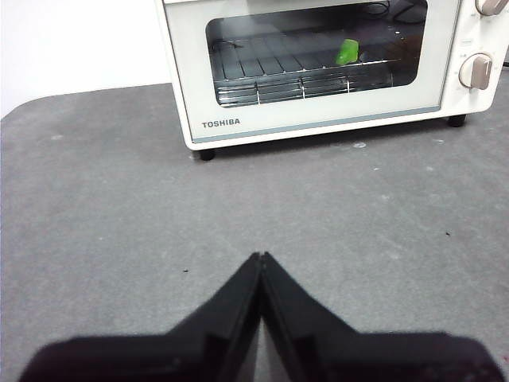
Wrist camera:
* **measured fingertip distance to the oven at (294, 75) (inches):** 12.0
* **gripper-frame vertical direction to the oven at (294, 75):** up
